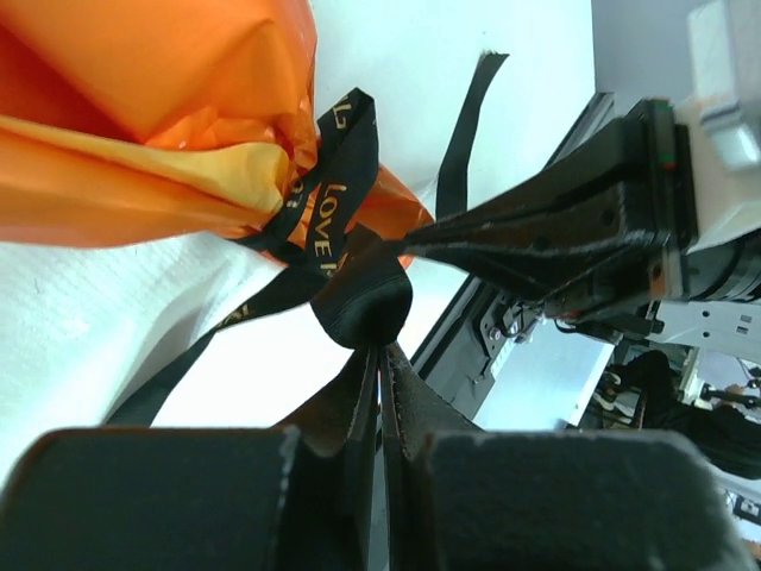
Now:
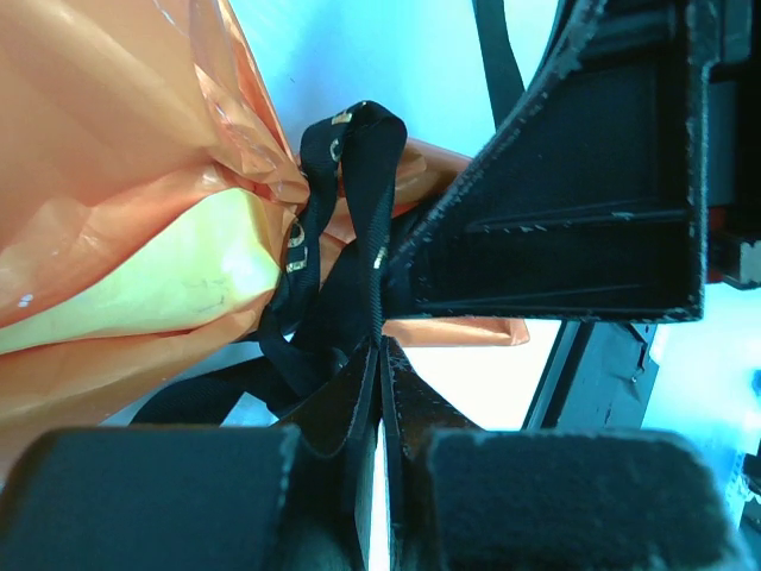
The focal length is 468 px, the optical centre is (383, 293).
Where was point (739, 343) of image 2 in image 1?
[553, 390]
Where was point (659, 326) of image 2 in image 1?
[501, 350]
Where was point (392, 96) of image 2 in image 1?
[376, 120]
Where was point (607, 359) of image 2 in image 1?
[461, 359]
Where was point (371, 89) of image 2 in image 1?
hidden
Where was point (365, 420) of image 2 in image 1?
on the gripper
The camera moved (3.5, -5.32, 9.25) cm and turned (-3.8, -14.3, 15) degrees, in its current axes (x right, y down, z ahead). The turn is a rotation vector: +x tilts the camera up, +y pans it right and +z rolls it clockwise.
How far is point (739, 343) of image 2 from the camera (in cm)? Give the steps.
In image 1: (553, 390)
Lens distortion: small
With the camera's turn undone = (553, 390) rotated by (3.8, 14.3, -15) degrees = (717, 300)
Parallax in y = 300 - 343 = -43 px
Pixels from centre = 300 - 293 = 7 px
Depth = (focal length · move down - pixels from centre · move ahead) / parallax = (468 · (-5.32) - 7 · 9.25) / (-43) = (-2489.76 - 64.75) / (-43) = -2554.51 / (-43) = 59.4 cm
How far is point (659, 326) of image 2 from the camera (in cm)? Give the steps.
In image 1: (501, 350)
Lens distortion: small
With the camera's turn undone = (501, 350) rotated by (3.8, 14.3, -15) degrees = (643, 271)
Parallax in y = 271 - 326 = -55 px
Pixels from centre = 271 - 293 = -22 px
Depth = (focal length · move down - pixels from centre · move ahead) / parallax = (468 · (-5.32) - (-22) · 9.25) / (-55) = (-2489.76 - (-203.5)) / (-55) = -2286.26 / (-55) = 41.6 cm
